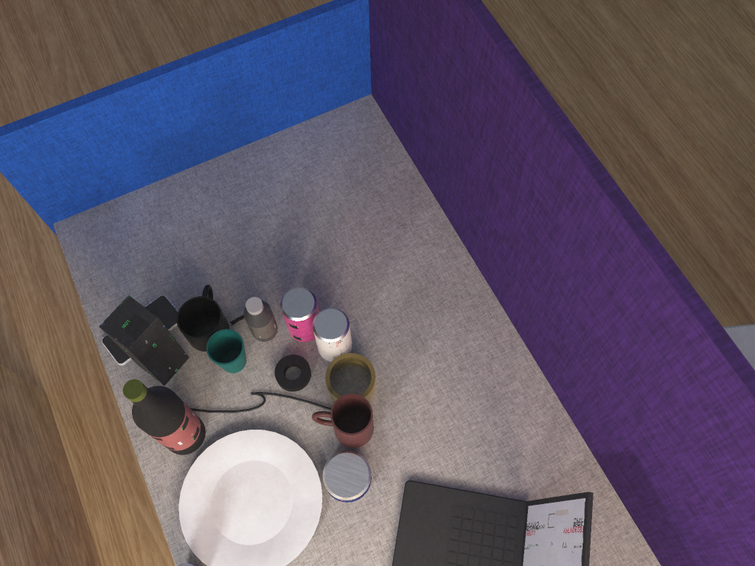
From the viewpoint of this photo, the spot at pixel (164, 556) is 201 cm away.
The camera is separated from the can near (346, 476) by 127 cm.
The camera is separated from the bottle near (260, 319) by 133 cm.
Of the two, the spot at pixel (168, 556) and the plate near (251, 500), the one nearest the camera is the plate near (251, 500).
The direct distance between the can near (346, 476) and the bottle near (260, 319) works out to 32 cm.
